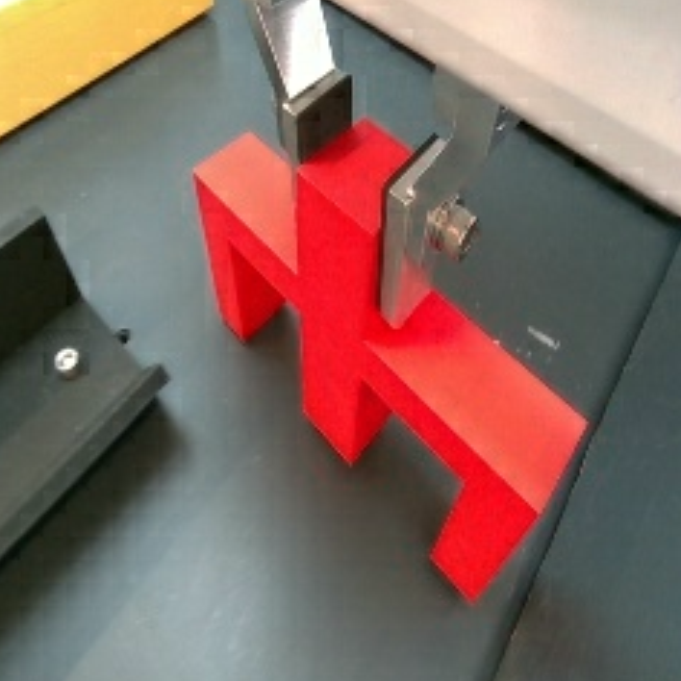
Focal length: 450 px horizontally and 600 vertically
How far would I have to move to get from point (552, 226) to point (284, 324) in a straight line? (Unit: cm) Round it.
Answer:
18
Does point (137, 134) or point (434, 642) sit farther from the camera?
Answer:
point (137, 134)
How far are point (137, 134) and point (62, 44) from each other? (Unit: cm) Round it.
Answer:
6
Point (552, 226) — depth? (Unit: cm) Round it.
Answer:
29
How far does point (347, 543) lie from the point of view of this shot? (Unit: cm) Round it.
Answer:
19
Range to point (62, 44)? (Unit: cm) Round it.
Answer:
29
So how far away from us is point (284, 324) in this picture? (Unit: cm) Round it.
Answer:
24
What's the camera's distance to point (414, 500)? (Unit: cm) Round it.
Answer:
20
